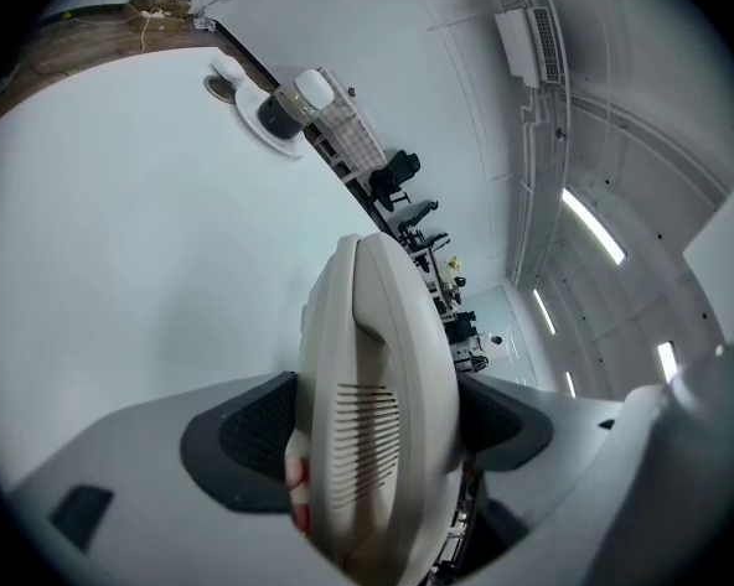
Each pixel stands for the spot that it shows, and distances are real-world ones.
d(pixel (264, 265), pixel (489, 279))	673.2 centimeters.
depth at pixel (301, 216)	24.2 centimeters.
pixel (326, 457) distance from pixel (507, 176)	427.3 centimeters.
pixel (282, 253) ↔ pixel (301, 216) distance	7.8 centimeters.
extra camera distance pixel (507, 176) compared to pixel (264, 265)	241.0 centimeters.
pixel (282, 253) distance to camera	19.6 centimeters.
